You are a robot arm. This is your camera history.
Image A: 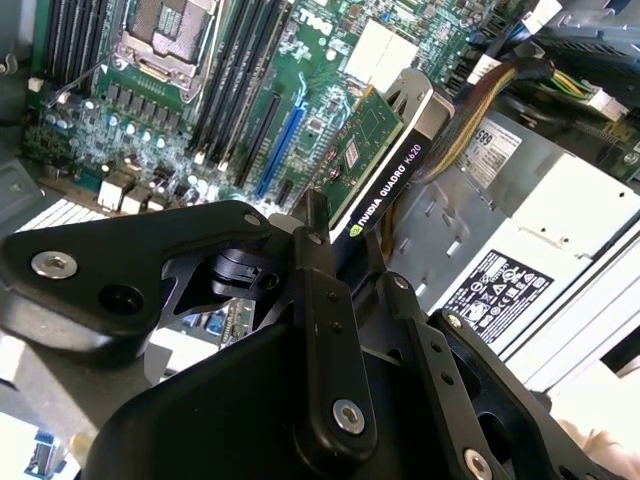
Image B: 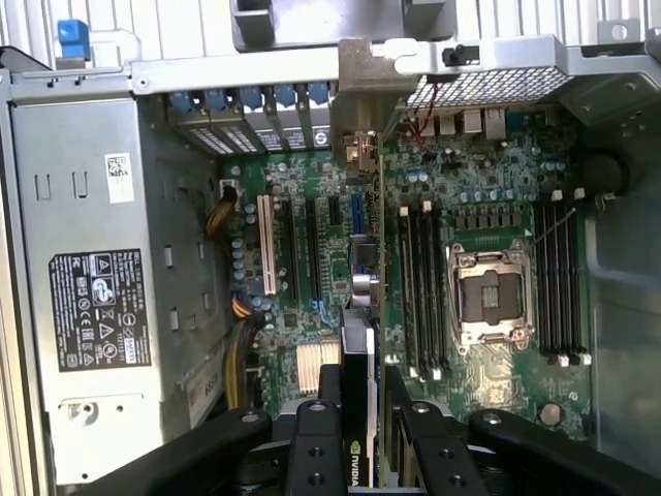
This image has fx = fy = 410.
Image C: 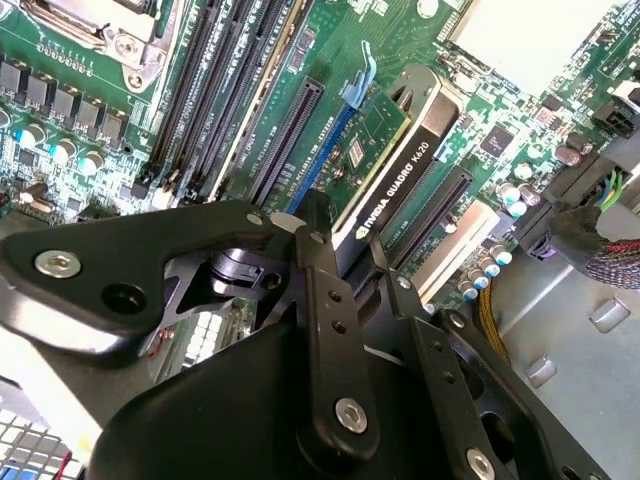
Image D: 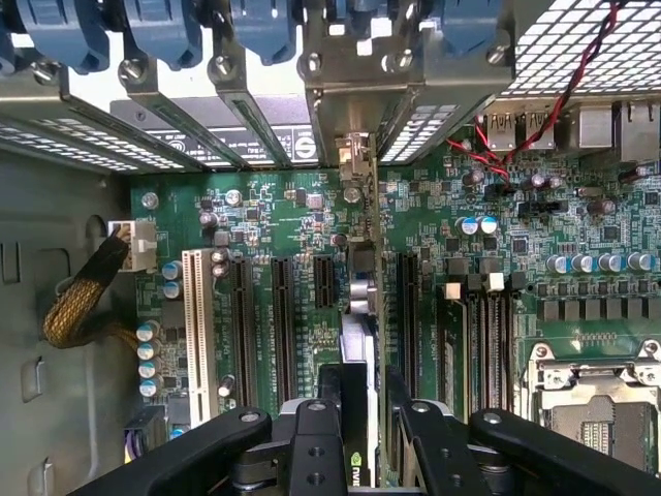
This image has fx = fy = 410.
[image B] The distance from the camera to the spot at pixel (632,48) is 0.229 meters.
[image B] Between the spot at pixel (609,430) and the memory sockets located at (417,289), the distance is 0.212 meters.
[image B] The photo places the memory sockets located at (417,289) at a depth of 0.365 meters.
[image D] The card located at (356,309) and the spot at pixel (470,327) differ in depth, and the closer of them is the card located at (356,309).
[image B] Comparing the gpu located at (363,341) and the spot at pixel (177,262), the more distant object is the spot at pixel (177,262).
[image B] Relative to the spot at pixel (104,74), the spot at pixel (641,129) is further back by 0.085 meters.
